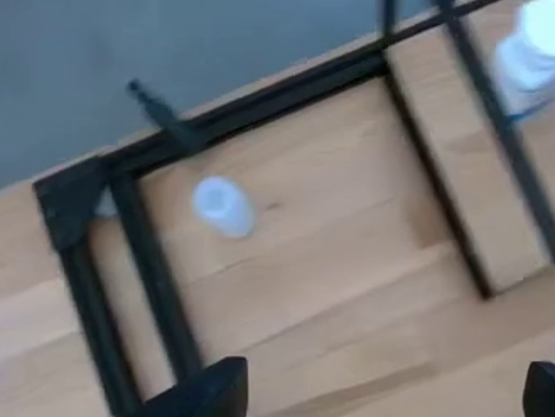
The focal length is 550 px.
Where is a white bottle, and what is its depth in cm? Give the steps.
Position in the image: (220, 201)
Edges: (209, 223), (241, 191)
Apparent size = sqrt((241 - 209)**2 + (223 - 191)**2) = 45 px
Actual size ~ 3.2 cm
Distance = focal length * actual size / apparent size = 550 * 3.2 / 45 = 39.1 cm
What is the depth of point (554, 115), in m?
0.384
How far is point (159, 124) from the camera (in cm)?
42.7
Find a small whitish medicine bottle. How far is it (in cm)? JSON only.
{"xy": [538, 53], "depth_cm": 30.9}
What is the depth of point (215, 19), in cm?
140.1
